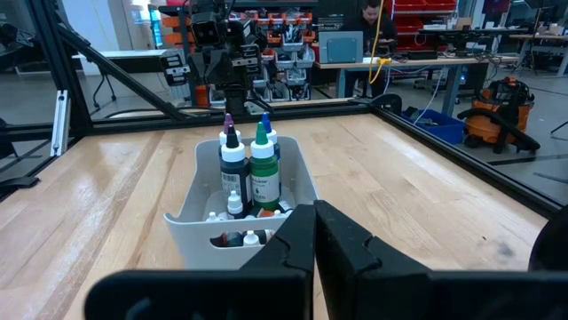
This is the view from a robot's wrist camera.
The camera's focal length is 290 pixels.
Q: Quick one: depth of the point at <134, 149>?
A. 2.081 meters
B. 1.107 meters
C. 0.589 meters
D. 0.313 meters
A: C
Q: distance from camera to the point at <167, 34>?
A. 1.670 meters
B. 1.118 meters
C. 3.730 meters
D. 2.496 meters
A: D
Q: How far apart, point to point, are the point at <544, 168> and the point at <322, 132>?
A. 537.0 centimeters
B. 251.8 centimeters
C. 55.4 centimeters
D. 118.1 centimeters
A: B
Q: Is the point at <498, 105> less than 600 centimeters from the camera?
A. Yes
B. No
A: A
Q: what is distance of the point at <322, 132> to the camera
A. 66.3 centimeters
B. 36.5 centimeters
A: A
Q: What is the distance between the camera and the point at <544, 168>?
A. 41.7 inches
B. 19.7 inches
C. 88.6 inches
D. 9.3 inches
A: C
